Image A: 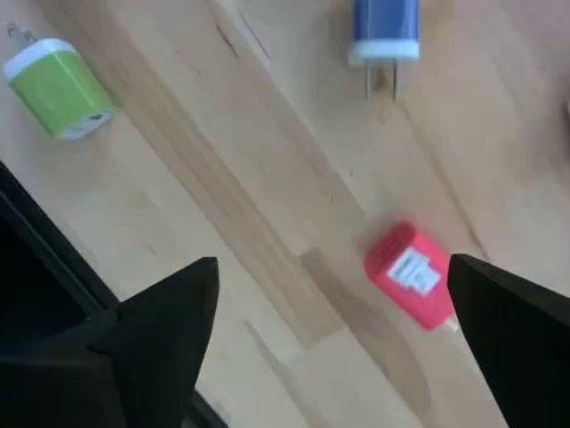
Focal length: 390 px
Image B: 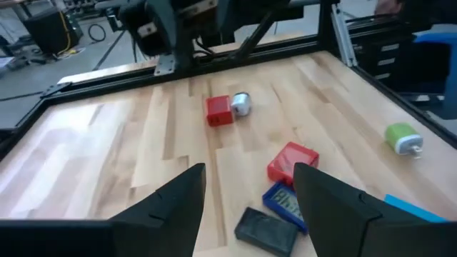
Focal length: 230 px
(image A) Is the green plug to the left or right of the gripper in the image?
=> Left
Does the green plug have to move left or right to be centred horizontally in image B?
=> Left
